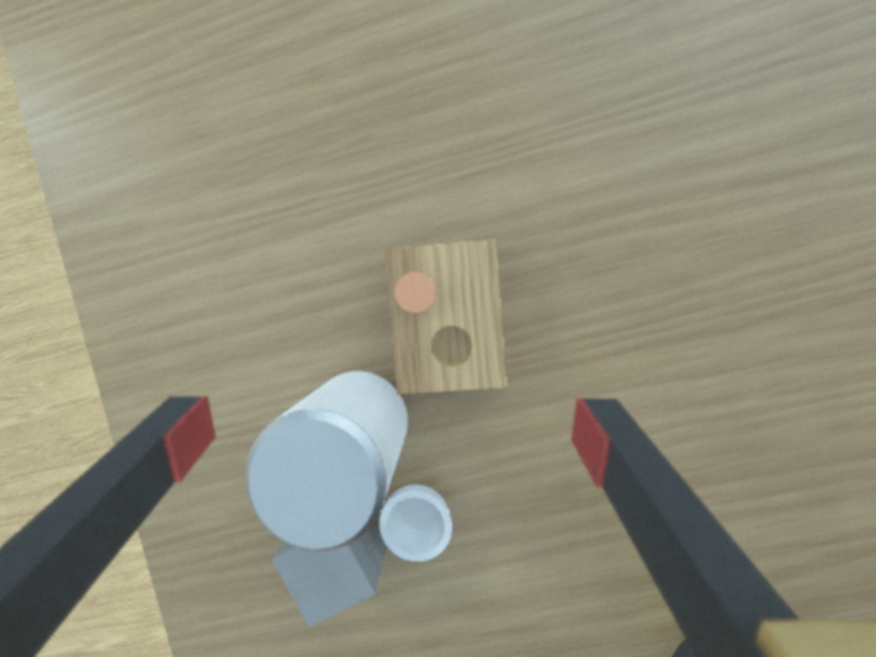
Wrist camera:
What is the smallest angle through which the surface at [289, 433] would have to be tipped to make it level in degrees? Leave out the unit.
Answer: 0
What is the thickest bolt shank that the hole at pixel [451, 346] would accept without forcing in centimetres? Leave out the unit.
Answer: 2.8
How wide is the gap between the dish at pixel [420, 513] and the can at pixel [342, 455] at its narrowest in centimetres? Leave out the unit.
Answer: 2.0
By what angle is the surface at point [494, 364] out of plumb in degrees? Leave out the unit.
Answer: 90
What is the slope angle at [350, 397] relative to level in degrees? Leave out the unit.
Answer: 90
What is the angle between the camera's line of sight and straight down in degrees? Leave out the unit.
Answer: 5
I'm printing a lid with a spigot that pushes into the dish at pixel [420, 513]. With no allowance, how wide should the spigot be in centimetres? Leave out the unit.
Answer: 4.2
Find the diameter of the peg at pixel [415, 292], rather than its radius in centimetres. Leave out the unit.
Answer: 2.7
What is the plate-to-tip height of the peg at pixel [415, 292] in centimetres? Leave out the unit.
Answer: 0.7
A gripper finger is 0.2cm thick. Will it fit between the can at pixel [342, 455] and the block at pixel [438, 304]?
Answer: Yes
